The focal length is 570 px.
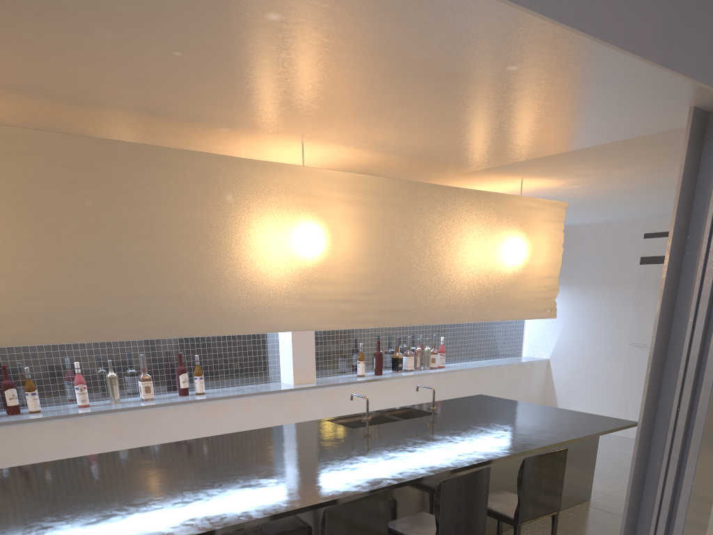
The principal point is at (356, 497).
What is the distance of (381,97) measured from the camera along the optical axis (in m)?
1.17

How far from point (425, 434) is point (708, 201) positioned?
3.39 ft

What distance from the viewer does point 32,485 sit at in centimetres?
154

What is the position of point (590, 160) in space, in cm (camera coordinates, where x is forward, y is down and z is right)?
(175, -103, 71)

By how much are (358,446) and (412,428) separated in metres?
0.33

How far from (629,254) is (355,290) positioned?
236 cm

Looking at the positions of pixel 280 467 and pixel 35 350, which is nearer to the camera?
pixel 280 467

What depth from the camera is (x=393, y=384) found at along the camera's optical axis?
122 inches

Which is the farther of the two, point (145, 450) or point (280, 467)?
point (145, 450)

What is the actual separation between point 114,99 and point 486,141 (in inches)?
35.9

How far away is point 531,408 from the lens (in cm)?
249

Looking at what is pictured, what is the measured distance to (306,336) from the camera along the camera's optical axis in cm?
280

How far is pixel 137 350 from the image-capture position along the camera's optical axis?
247 centimetres

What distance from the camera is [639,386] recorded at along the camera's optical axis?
3.39 metres

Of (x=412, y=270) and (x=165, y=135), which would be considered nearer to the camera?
(x=165, y=135)

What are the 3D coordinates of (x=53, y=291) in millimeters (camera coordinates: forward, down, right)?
(1242, -447, -658)

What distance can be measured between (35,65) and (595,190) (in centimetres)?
203

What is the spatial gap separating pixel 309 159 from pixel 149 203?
2.04 ft

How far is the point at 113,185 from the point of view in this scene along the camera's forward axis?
1.25m

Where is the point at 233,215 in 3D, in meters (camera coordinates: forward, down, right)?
(1.43, -0.70, -0.31)

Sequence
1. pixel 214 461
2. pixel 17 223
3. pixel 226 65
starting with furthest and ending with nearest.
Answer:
1. pixel 214 461
2. pixel 17 223
3. pixel 226 65

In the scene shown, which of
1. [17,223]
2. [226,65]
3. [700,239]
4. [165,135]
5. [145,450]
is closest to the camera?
[226,65]

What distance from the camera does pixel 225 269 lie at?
145 centimetres
